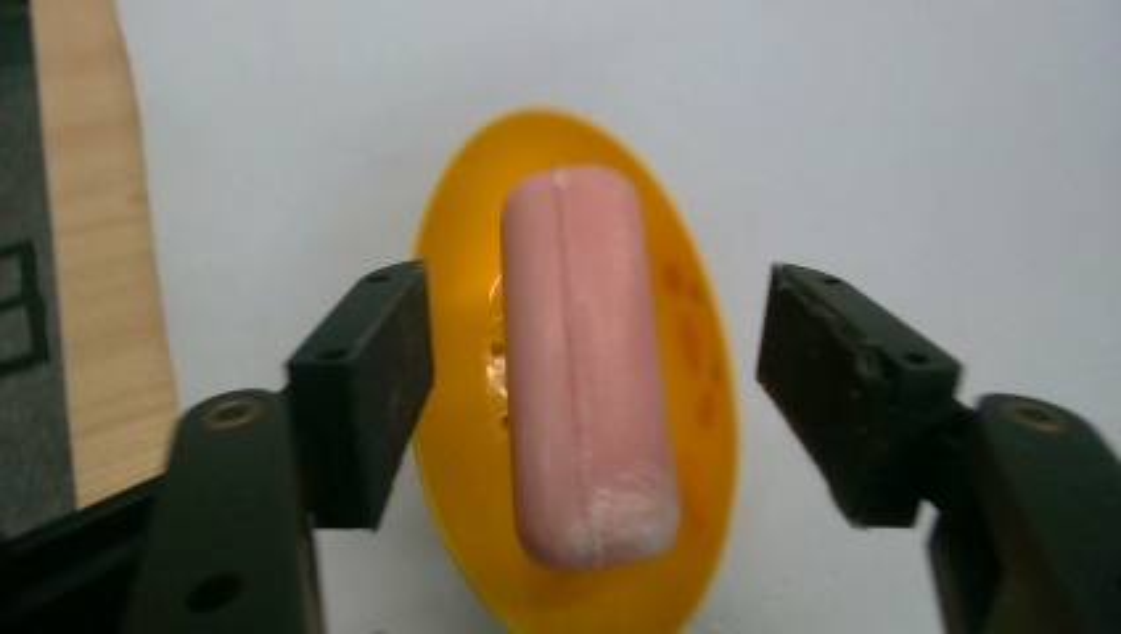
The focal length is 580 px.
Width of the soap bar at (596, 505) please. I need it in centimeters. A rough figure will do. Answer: about 3 cm
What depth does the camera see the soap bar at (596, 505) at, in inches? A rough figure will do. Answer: about 4 in
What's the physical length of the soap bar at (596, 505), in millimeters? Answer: about 75 mm
